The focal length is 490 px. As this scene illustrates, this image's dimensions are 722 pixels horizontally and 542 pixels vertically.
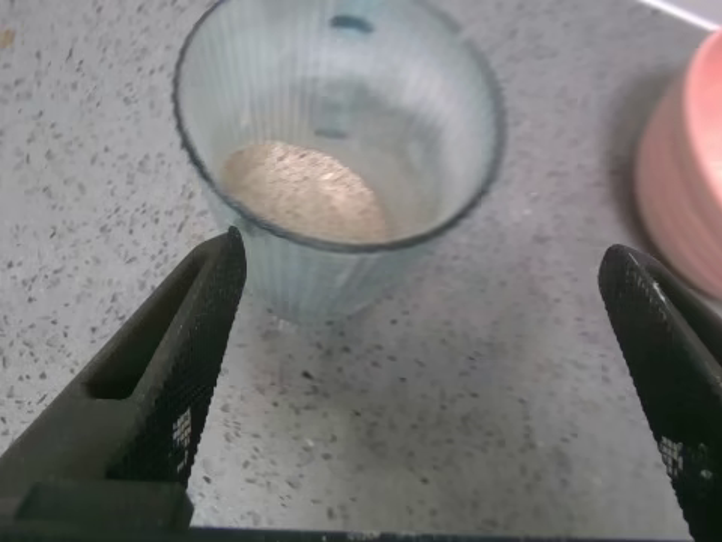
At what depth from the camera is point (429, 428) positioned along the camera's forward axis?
20.6cm

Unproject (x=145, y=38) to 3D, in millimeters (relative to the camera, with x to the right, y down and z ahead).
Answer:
(-106, -114, 244)

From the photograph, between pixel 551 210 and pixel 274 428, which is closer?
pixel 274 428

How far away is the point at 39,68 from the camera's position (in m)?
0.229

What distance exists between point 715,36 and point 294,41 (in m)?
0.189

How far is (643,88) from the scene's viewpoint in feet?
0.968

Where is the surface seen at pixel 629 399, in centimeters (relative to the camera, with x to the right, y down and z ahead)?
(12.8, 6.2, 22.6)

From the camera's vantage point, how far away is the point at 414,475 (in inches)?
7.82

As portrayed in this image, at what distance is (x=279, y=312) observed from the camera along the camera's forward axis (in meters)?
0.197

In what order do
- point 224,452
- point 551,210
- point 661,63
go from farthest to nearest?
point 661,63 > point 551,210 > point 224,452

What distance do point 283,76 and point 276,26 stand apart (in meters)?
0.022

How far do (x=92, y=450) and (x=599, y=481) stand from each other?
215mm

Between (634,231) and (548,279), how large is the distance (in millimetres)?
64

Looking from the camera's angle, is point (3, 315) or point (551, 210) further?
point (551, 210)

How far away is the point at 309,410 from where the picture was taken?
0.200 meters

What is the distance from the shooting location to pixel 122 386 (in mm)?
79

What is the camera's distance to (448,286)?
0.751 ft

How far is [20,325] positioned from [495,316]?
198 mm

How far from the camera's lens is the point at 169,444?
0.078 meters

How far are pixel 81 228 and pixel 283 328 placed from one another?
0.309 ft

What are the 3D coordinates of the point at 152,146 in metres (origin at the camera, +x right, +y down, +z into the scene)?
(-0.094, -0.056, 0.226)

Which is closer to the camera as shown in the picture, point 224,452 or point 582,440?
point 224,452

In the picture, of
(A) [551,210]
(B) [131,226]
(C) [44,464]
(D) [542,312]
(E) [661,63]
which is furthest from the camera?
(E) [661,63]
